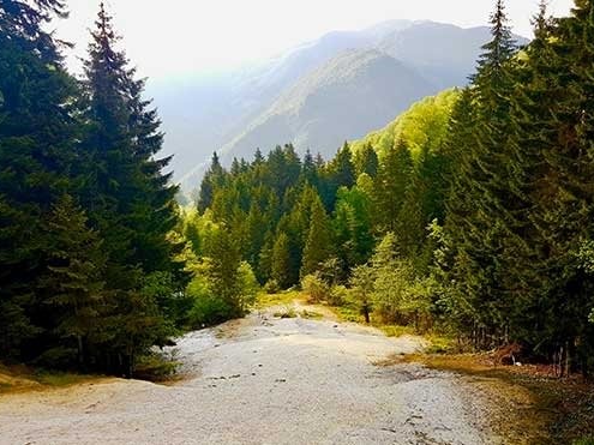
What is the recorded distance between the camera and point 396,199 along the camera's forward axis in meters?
61.0

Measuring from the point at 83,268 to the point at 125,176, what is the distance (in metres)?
11.1

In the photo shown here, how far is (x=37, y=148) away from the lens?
25.5 meters

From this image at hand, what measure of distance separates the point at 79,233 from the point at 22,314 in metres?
3.86

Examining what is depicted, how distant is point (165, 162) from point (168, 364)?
13950mm

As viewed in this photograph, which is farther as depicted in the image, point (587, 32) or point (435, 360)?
point (435, 360)

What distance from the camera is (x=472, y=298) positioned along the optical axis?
28615mm

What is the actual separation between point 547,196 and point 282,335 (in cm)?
2356

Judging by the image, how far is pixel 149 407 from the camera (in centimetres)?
1676

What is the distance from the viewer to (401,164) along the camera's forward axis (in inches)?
2481

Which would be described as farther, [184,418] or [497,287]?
[497,287]

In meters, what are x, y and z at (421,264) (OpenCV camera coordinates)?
(9.74, 3.28, 42.26)

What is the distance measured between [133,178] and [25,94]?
24.3 feet

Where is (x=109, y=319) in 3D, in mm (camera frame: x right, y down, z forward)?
(-7272, 3784, 21396)

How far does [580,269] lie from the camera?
57.3ft

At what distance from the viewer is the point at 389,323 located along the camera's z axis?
49237 mm

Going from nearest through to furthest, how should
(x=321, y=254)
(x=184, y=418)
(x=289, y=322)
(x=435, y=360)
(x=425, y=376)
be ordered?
(x=184, y=418) → (x=425, y=376) → (x=435, y=360) → (x=289, y=322) → (x=321, y=254)

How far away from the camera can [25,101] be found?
2555 centimetres

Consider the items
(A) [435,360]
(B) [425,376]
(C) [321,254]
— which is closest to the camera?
(B) [425,376]

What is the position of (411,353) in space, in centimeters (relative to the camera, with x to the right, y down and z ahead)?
(686, 786, 3258)

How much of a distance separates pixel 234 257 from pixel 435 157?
20.9 metres

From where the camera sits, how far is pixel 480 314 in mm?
28402

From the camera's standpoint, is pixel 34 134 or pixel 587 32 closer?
pixel 587 32
